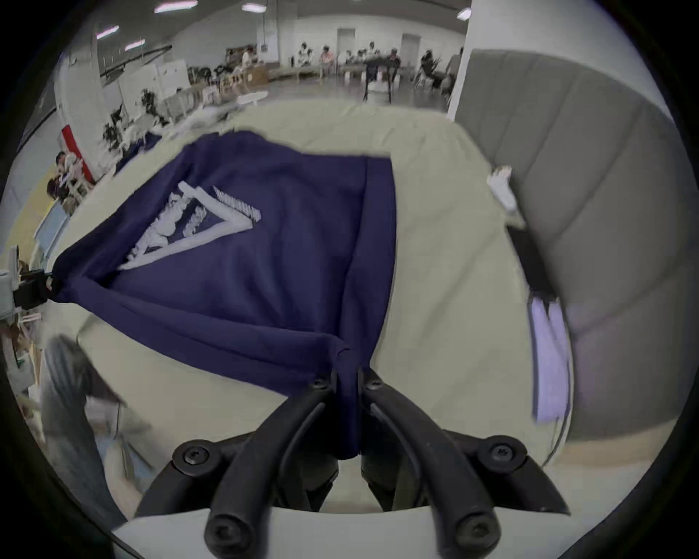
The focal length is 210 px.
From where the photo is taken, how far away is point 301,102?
607mm

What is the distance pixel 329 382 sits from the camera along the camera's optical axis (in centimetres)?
8.8

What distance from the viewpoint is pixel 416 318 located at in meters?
0.194

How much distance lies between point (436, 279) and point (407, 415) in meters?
0.179

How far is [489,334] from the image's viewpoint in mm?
186

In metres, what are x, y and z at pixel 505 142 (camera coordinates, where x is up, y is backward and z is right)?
(0.326, -0.323, 0.368)

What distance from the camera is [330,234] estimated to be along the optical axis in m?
0.229

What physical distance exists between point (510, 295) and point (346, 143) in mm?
411

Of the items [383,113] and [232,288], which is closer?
[232,288]

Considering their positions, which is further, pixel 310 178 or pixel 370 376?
pixel 310 178

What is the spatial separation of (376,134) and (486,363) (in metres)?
0.503

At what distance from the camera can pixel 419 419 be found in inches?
2.38

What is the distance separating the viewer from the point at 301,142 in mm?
377

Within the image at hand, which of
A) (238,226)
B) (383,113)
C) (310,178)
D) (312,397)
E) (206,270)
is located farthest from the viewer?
(383,113)

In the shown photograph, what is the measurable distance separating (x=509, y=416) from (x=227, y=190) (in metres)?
0.477

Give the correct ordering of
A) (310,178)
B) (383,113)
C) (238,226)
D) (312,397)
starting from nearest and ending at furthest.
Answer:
1. (312,397)
2. (238,226)
3. (310,178)
4. (383,113)

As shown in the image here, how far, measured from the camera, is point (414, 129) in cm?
46.5

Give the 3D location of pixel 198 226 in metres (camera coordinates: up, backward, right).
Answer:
(0.075, -0.236, -0.213)

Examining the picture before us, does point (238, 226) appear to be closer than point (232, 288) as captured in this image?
No

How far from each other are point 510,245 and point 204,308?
1.345 ft

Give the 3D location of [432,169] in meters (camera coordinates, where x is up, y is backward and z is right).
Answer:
(0.213, -0.343, 0.160)

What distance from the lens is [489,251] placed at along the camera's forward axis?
24.4 centimetres

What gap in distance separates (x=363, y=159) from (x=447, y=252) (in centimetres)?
21.4
